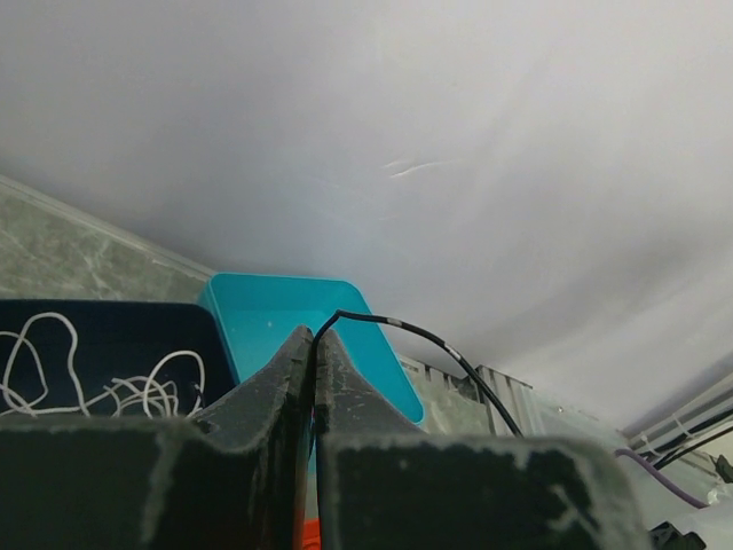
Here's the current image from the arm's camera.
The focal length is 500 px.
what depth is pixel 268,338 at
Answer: The depth is 50.2 cm.
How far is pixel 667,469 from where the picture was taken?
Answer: Close to 75.0 cm.
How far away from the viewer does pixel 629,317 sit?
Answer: 62.5 cm.
